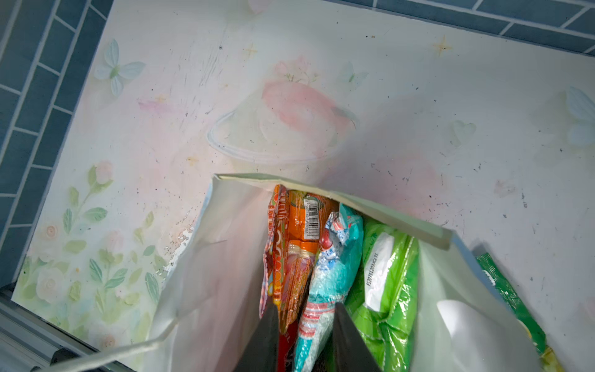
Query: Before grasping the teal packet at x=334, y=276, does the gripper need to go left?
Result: No.
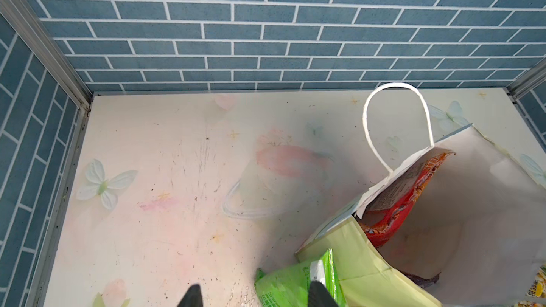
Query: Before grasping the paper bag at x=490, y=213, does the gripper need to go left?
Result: No.
